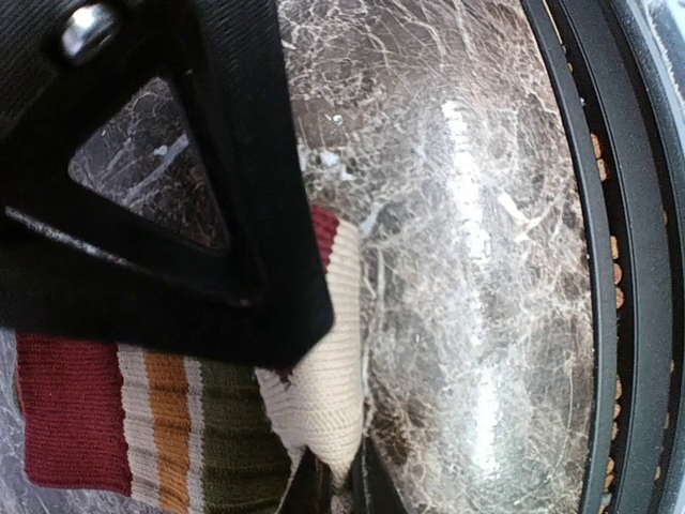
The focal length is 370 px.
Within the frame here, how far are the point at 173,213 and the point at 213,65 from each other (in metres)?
0.081

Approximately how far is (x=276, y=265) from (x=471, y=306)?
2.60 inches

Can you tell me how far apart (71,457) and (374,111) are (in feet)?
0.530

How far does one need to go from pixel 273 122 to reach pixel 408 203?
2.52 inches

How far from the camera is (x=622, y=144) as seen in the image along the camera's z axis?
0.322 feet

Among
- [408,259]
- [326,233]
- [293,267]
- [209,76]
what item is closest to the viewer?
[209,76]

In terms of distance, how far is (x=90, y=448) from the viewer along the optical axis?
0.101 m

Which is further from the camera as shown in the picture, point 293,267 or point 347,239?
point 347,239

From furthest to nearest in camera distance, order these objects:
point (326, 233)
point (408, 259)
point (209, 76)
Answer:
1. point (408, 259)
2. point (326, 233)
3. point (209, 76)

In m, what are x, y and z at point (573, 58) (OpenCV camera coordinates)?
(0.088, -0.074, 0.101)

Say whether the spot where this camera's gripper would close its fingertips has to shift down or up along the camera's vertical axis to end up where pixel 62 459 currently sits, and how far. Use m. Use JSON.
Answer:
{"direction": "down", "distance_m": 0.023}

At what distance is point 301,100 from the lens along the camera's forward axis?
0.108 metres

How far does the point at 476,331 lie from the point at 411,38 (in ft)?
0.316

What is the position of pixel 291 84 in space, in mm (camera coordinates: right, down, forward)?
(-14, -56, 109)

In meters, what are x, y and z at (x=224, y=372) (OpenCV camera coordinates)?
(-0.031, 0.032, 0.098)

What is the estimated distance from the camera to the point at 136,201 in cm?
11.2

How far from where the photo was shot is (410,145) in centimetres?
10.5

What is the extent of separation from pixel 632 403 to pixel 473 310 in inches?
3.03

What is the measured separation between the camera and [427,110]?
10.5 cm

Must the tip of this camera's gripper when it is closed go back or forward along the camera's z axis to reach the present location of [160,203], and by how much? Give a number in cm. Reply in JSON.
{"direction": "forward", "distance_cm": 2.1}

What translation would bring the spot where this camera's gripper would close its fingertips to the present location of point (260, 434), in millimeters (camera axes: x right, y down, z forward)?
(-23, -2, 5)

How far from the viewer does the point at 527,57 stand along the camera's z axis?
102 mm

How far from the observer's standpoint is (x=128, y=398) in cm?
10.6

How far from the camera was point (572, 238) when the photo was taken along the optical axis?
10.0 centimetres

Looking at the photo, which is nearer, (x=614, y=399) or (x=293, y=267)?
(x=293, y=267)

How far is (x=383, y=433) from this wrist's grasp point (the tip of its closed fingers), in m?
0.018
